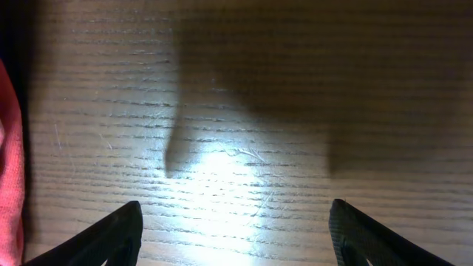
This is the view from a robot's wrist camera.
To reach the red cloth at pixel [12, 159], the hand has to go left.
To be level with the red cloth at pixel [12, 159], the gripper must still advance 1.0 in.
